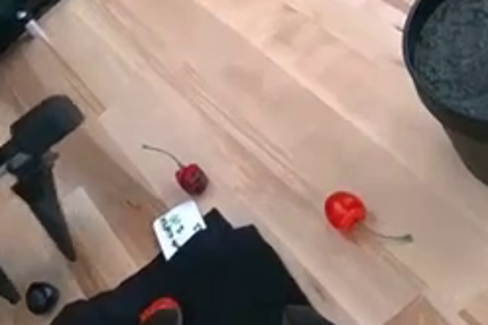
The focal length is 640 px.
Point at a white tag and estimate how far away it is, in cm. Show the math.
Location: (182, 223)
Opposite edges: (157, 243), (201, 213)
Size in pixels = √((201 - 157)² + (243 - 213)²) = 53 px
Physical size ≈ 3.8 cm
Distance = focal length · physical size / size in pixels = 640 · 3.8 / 53 = 45.9 cm
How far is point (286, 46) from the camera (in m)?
0.501
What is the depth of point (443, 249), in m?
0.376
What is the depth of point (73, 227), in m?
0.505
